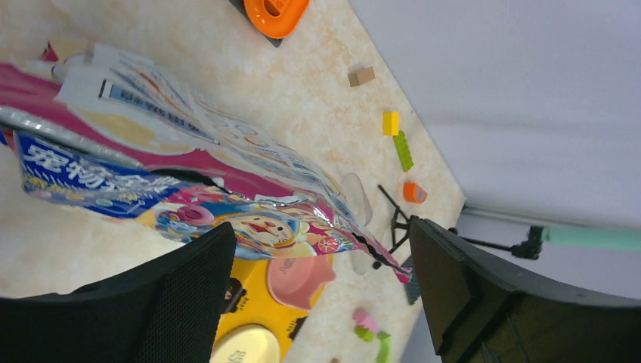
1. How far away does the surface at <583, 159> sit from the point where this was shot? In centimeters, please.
67.7 centimeters
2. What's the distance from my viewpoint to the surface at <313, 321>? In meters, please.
0.647 meters
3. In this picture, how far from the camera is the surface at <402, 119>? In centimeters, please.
77.4 centimeters
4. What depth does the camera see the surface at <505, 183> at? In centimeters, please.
88.2 centimeters
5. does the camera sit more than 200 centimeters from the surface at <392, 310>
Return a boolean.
False
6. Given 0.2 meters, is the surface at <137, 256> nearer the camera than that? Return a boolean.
False
